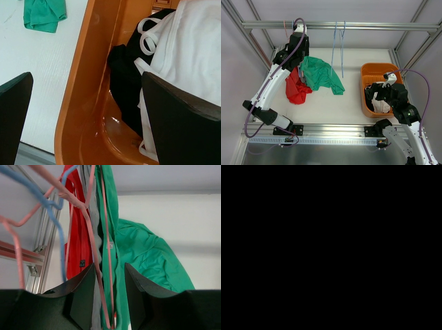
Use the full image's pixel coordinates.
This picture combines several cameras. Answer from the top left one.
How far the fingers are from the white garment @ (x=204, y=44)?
approximately 17.5cm
